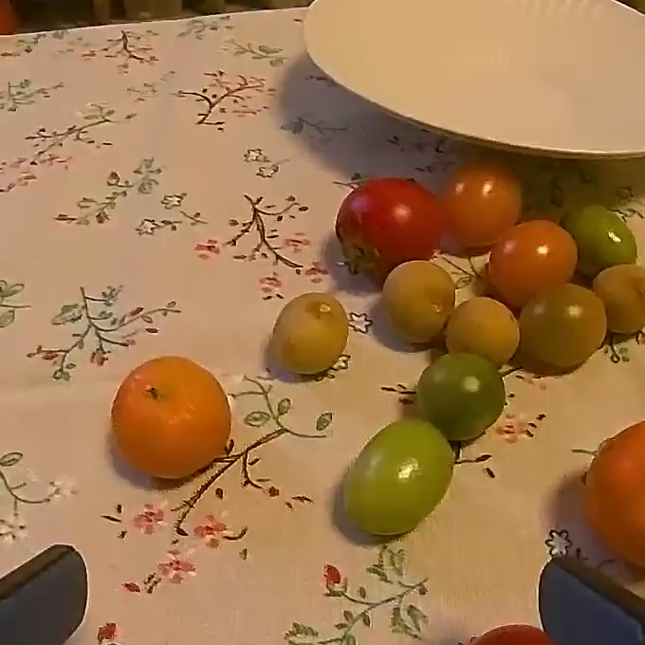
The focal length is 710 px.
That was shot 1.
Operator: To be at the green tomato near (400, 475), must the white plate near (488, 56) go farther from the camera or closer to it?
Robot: Closer
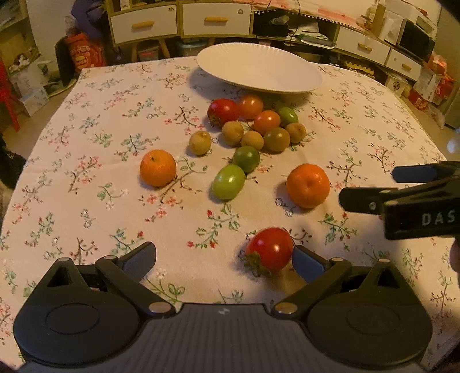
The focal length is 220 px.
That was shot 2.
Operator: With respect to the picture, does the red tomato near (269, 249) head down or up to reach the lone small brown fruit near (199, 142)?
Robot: Up
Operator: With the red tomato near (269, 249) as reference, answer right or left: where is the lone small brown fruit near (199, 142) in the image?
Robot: Left
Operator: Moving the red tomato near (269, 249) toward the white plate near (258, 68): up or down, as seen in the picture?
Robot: Up
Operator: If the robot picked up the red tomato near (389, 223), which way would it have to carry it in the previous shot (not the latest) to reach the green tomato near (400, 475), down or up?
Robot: Down
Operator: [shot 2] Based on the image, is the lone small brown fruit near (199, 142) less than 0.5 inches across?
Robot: No
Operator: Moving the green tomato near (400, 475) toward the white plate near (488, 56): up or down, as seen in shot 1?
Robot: Up
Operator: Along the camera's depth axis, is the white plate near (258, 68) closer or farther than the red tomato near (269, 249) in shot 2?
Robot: Farther
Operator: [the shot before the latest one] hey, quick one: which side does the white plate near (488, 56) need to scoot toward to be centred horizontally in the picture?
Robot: Left
